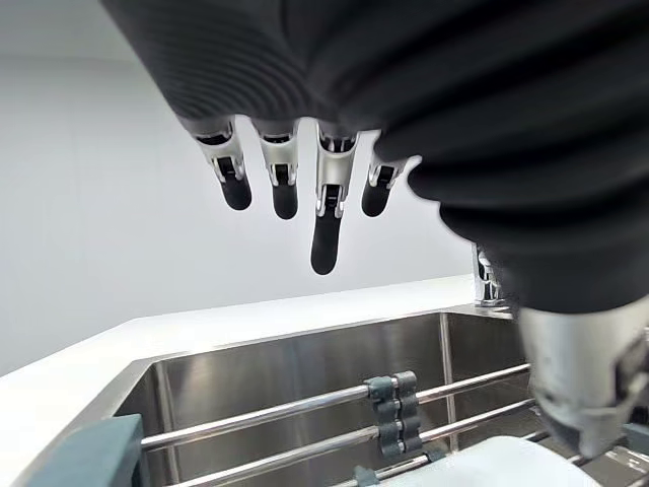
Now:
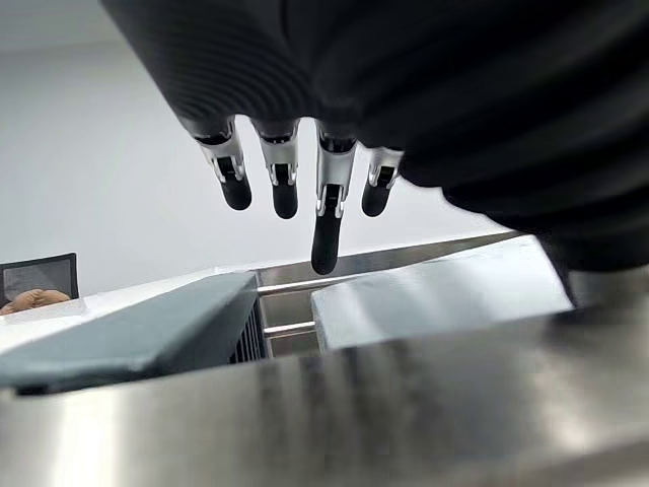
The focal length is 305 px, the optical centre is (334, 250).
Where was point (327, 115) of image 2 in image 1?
on the gripper
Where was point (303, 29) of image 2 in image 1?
on the gripper
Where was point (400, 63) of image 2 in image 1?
on the gripper
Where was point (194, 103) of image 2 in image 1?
on the gripper
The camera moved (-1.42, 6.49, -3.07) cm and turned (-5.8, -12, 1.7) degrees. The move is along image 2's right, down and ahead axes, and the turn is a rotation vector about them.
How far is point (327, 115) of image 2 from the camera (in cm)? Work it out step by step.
In image 1: it moves with the camera, so can't triangulate
Depth ≈ 6.0 cm
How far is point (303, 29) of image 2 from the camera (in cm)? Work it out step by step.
In image 1: it moves with the camera, so can't triangulate
Depth ≈ 4.5 cm
